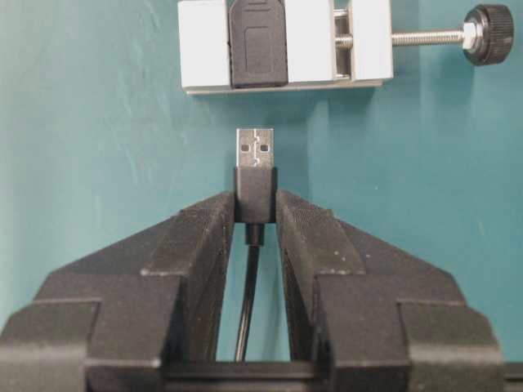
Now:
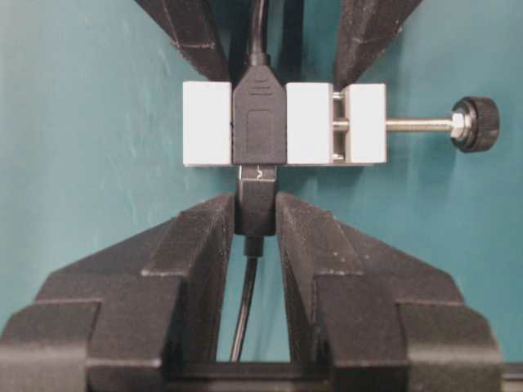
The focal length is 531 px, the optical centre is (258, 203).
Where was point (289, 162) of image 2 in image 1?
[290, 80]
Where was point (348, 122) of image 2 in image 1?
[352, 37]
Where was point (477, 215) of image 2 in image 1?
[498, 135]
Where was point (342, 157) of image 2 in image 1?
[348, 76]
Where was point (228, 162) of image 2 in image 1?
[227, 84]
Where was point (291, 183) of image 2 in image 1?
[299, 113]
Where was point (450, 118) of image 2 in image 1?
[461, 29]
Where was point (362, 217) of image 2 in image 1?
[376, 144]
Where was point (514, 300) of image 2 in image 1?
out of view
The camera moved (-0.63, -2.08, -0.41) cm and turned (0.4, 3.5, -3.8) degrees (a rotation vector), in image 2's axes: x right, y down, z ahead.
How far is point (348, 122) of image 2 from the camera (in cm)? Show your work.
Same point in image 1: (352, 37)
Lens distortion: small
With the camera's turn undone = (352, 37) rotated by (-0.4, -3.5, 3.8) degrees = (329, 48)
Shift in y = 48 − 122 = -74 px
Pixels from centre = 48 − 203 = -155 px
Depth = (focal length × move down − pixels from centre × move ahead) ÷ shift = (531 × (-2.08) − (-155) × (-0.41)) ÷ (-74) = (-1104.48 − 63.55) ÷ (-74) = -1168.03 ÷ (-74) = 15.8 cm
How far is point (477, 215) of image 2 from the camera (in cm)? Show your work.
Same point in image 1: (498, 135)
Lens distortion: small
With the camera's turn undone = (498, 135) rotated by (-0.4, -3.5, 3.8) degrees = (464, 155)
Shift in y = 155 − 215 = -60 px
Pixels from centre = 155 − 203 = -48 px
Depth = (focal length × move down − pixels from centre × move ahead) ÷ shift = (531 × (-2.08) − (-48) × (-0.41)) ÷ (-60) = (-1104.48 − 19.68) ÷ (-60) = -1124.16 ÷ (-60) = 18.7 cm
